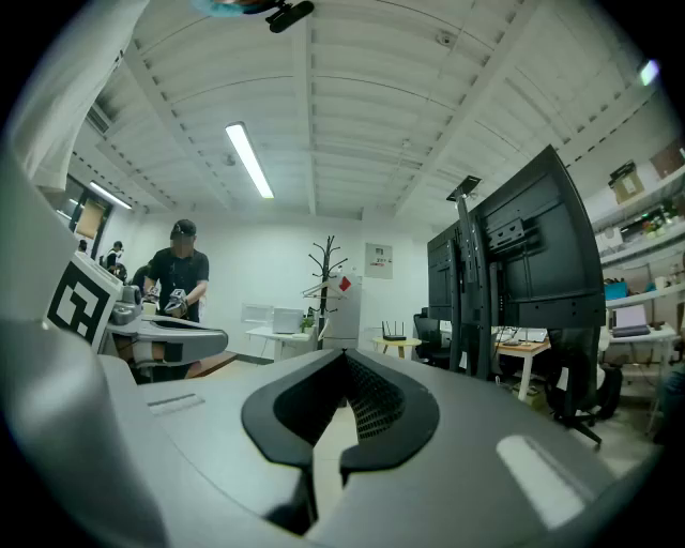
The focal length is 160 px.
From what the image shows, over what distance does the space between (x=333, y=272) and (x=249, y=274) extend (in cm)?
152.1

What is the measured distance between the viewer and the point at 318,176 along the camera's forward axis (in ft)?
7.125

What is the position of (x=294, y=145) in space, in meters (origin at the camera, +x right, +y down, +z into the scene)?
(-0.596, -1.528, 1.611)

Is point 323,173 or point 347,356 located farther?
point 323,173

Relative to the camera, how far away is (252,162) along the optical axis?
145.0 centimetres

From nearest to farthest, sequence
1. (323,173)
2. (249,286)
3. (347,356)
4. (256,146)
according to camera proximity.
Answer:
1. (347,356)
2. (256,146)
3. (323,173)
4. (249,286)

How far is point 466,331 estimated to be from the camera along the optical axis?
124.8cm

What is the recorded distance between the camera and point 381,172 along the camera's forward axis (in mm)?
2047

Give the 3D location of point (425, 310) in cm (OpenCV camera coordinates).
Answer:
(135.6, 65.3, 250.9)

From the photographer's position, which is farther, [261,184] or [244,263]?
[244,263]

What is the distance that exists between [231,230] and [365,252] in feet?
8.199

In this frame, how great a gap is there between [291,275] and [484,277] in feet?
8.192

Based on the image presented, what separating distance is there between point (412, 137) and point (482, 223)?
56.43 inches

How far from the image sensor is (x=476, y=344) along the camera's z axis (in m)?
1.126

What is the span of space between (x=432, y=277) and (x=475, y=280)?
1.868 ft

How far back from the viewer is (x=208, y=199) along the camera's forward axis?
2.488m

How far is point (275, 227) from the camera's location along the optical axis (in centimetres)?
274.4

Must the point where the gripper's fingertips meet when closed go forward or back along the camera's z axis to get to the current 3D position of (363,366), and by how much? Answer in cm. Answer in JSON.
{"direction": "back", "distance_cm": 2.1}

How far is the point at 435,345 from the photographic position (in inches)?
90.40

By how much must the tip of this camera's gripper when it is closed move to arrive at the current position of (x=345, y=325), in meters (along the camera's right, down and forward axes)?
(0.016, 0.632, 1.884)

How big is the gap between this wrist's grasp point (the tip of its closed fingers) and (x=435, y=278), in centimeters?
131.6

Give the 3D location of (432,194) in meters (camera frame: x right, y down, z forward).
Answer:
(1.433, -1.260, 2.288)

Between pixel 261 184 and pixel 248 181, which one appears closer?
pixel 261 184

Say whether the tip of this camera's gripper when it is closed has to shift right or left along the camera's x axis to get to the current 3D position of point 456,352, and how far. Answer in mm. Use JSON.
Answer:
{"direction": "right", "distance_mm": 599}

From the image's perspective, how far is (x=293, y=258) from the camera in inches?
104.74

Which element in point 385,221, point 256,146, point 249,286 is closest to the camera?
point 256,146

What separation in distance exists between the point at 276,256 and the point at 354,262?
4.371ft
